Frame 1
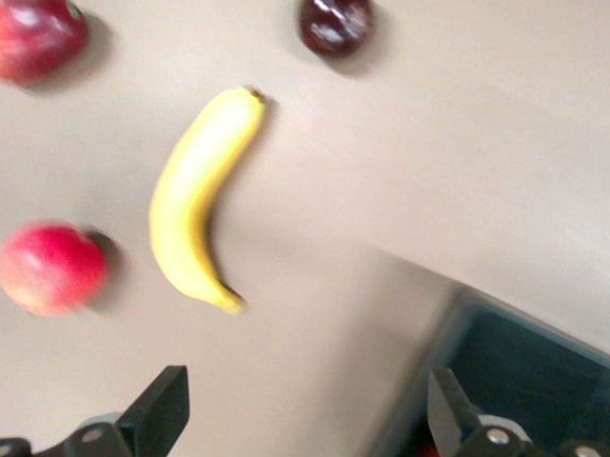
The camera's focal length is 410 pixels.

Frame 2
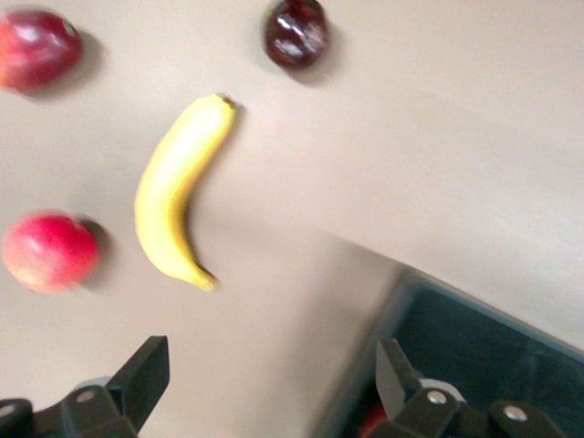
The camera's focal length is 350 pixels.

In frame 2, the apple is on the left.
